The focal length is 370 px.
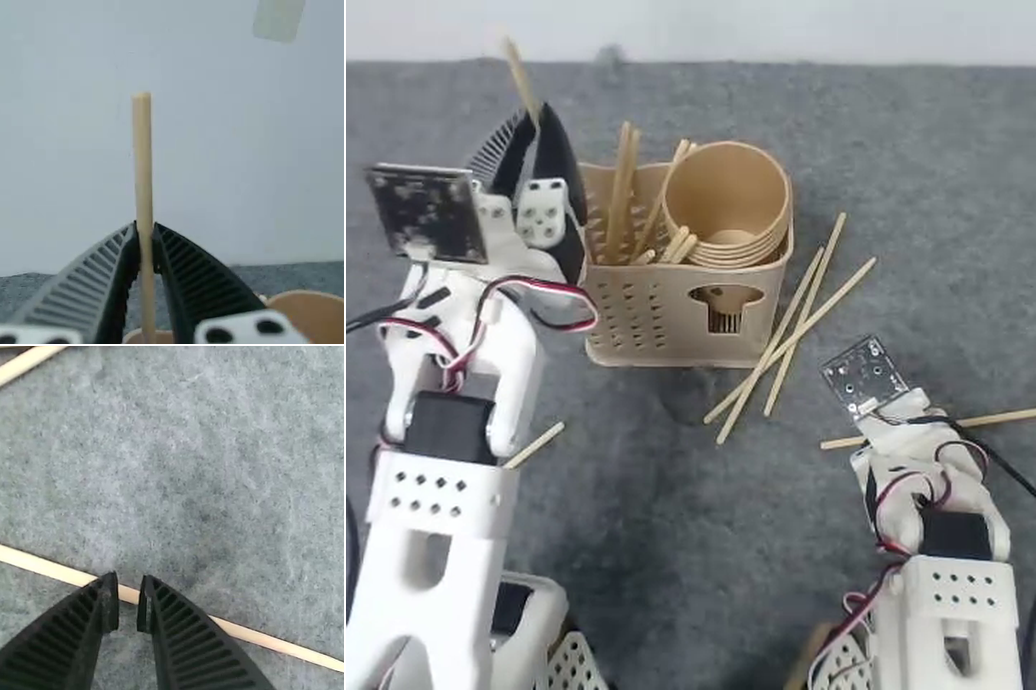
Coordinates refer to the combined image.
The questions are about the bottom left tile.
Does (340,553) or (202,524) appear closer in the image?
(202,524)

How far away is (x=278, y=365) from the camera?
206 millimetres

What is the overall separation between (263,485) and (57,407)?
0.10m

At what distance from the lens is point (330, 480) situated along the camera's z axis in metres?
0.21

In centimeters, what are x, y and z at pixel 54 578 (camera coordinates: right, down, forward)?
(-4.5, 2.3, 13.7)

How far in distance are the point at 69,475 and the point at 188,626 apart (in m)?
0.08

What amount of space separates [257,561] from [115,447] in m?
0.09

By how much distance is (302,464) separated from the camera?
0.663 ft

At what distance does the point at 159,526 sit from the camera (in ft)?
0.53

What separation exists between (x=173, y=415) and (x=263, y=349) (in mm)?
70

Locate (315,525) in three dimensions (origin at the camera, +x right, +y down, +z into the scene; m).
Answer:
(0.075, 0.004, 0.199)

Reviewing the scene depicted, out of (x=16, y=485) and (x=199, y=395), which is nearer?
(x=16, y=485)

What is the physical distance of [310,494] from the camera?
20.1 cm

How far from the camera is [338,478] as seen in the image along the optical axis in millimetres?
212

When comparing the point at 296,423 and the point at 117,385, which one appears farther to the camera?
the point at 296,423

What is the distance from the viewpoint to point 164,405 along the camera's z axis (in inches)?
6.74

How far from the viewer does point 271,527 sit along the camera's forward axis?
186 mm

